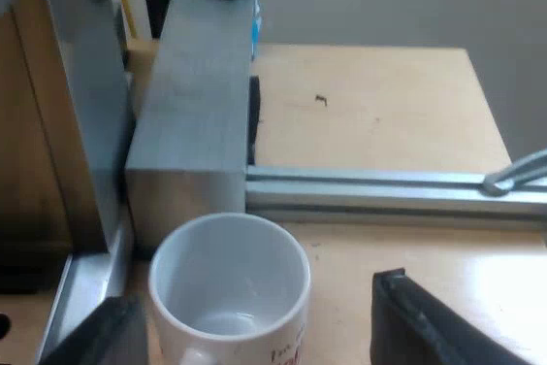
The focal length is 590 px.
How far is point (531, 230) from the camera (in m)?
0.447
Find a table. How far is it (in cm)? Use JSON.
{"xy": [383, 116], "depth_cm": 55.0}
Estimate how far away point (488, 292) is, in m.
0.406
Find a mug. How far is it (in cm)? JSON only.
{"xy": [233, 281], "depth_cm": 35.0}
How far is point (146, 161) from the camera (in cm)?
37.5
